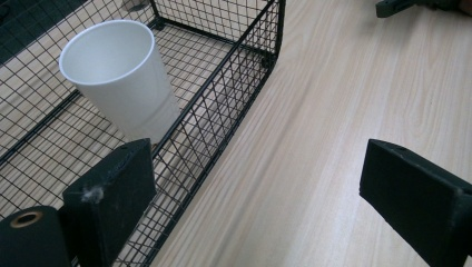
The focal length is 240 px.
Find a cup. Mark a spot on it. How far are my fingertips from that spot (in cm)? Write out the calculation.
Where the fingertips would meet: at (256, 149), depth: about 11.4 cm
Cup: at (119, 78), depth: about 16.7 cm
Forward = object depth - fingertip depth = 16.7 - 11.4 = 5.3 cm
Right of the fingertips: about -9.0 cm
Down from the fingertips: about -4.6 cm
Total distance = sqrt(forward^2 + right^2 + down^2) = sqrt(5.3^2 + (-9.0)^2 + (-4.6)^2) = 11.4 cm
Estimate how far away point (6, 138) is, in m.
0.275
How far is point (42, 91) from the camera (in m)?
0.307
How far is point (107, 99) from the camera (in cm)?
18.0
